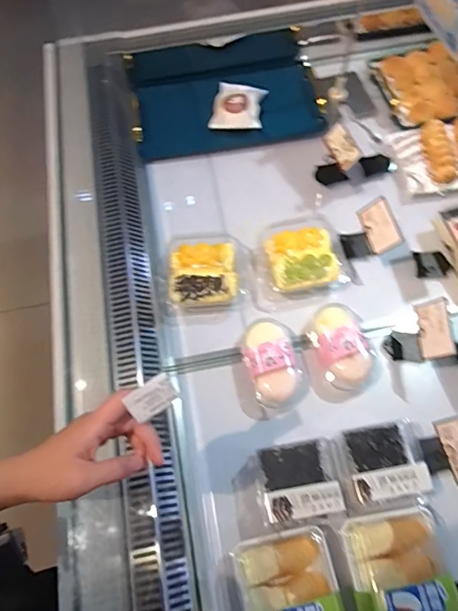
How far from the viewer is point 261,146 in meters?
0.942

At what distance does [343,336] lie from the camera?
71.2cm

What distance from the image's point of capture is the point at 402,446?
0.649m

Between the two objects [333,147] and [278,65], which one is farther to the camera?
[278,65]

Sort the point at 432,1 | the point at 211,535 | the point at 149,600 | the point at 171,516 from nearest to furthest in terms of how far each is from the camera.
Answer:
the point at 149,600 < the point at 171,516 < the point at 211,535 < the point at 432,1

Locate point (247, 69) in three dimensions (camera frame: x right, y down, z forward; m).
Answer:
(0.043, -0.540, 1.034)

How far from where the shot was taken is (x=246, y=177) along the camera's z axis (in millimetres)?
929

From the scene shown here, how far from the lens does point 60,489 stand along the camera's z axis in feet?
1.223

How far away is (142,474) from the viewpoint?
58.9 cm

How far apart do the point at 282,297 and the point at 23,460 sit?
519mm

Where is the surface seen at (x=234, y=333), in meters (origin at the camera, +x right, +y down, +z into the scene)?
(0.011, 0.051, 0.805)

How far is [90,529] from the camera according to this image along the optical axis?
568mm

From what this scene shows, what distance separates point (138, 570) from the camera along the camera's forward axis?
547 millimetres

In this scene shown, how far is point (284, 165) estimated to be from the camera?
926mm

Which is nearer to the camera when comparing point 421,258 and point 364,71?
point 421,258

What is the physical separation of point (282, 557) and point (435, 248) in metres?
0.600

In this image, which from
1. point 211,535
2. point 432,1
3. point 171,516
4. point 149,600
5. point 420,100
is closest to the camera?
point 149,600

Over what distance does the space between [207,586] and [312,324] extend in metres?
0.413

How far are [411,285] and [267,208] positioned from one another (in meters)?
0.309

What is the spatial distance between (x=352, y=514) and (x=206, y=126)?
77.2 cm

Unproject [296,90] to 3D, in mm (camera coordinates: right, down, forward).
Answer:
(150, -475, 999)

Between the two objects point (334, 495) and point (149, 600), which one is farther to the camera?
point (334, 495)

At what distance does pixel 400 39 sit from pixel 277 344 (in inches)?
31.96
